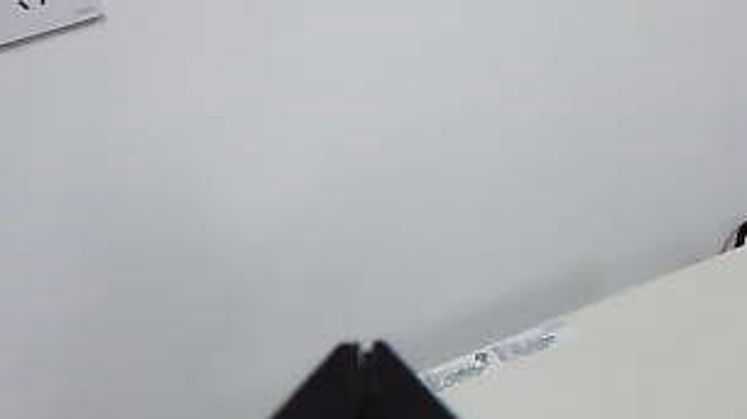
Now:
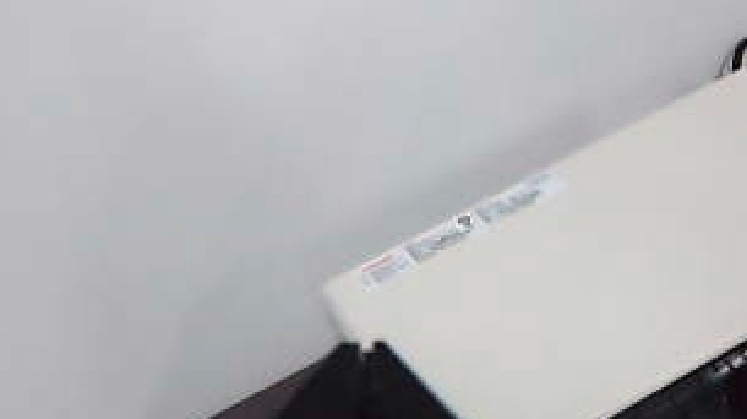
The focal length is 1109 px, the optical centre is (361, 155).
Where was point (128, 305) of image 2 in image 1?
[144, 409]
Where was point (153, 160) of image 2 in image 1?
[188, 271]
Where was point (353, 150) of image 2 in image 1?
[374, 283]
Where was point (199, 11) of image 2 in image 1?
[251, 137]
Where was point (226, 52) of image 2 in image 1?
[270, 178]
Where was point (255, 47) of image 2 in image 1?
[297, 176]
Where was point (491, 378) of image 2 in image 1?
out of view
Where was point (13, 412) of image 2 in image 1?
out of view
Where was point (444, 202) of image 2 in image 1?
[453, 343]
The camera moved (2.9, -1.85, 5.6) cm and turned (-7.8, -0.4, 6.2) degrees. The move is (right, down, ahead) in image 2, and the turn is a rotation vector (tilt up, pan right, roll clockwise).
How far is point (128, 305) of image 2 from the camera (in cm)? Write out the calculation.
Match in image 1: (144, 409)
Lens distortion: small
Corrected for the turn = (144, 409) rotated by (7.8, 0.4, -6.2) degrees = (177, 275)
Disparity in x = 177 − 128 = 49 px
Pixels from centre = 177 − 361 = -184 px
Depth = (focal length × move right − pixels from centre × move ahead) / disparity = (1109 × 2.9 − (-184) × 5.6) / 49 = (3216.1 − (-1030.4)) / 49 = 4246.5 / 49 = 86.7 cm
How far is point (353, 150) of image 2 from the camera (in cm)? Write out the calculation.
Match in image 1: (374, 283)
Lens distortion: small
Corrected for the turn = (374, 283) rotated by (7.8, 0.4, -6.2) degrees = (387, 129)
Disparity in x = 387 − 353 = 34 px
Pixels from centre = 387 − 361 = 26 px
Depth = (focal length × move right − pixels from centre × move ahead) / disparity = (1109 × 2.9 − 26 × 5.6) / 34 = (3216.1 − 145.6) / 34 = 3070.5 / 34 = 90.3 cm
